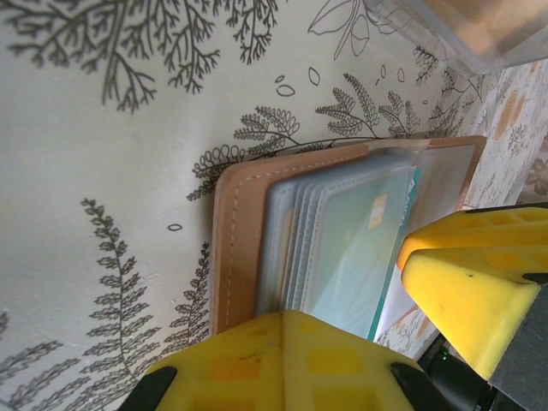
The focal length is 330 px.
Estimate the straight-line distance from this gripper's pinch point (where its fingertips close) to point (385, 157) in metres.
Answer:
0.062

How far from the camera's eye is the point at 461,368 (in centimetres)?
40.4

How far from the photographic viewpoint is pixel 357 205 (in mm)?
93

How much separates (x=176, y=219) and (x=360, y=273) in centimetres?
6.9

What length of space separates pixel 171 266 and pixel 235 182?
2.3 centimetres

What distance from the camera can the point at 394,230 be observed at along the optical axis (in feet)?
0.396

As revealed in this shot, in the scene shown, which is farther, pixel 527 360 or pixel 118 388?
pixel 527 360

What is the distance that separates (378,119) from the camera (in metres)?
0.114

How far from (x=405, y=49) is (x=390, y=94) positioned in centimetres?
1.5

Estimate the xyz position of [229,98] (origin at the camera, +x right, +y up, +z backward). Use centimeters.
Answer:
(-1.0, 2.2, -6.7)

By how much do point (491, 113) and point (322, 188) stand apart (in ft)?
0.678

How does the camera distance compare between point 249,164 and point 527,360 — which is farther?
point 527,360

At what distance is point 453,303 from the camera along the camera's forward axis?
0.107 metres

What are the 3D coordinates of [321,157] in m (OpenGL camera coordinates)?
(0.012, 0.012, -0.086)

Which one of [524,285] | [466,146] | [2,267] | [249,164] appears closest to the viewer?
[2,267]

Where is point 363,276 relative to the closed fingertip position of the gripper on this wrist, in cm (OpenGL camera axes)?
(2.8, 1.0, -2.1)

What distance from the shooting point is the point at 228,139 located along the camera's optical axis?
0.231 ft

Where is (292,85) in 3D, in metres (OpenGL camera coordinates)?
(0.004, 0.028, -0.078)

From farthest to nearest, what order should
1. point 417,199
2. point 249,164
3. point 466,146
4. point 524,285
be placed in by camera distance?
1. point 466,146
2. point 417,199
3. point 524,285
4. point 249,164

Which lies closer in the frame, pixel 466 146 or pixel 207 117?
pixel 207 117

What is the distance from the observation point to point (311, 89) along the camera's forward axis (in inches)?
3.29

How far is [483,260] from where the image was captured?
0.347 ft

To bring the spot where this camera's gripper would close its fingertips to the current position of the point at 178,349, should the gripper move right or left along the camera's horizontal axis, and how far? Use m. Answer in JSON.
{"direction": "left", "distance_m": 0.026}

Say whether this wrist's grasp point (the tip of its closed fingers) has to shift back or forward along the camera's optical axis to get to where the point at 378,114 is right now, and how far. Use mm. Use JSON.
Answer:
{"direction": "forward", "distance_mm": 19}

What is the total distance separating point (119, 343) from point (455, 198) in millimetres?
170

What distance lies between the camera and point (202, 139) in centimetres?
6.6
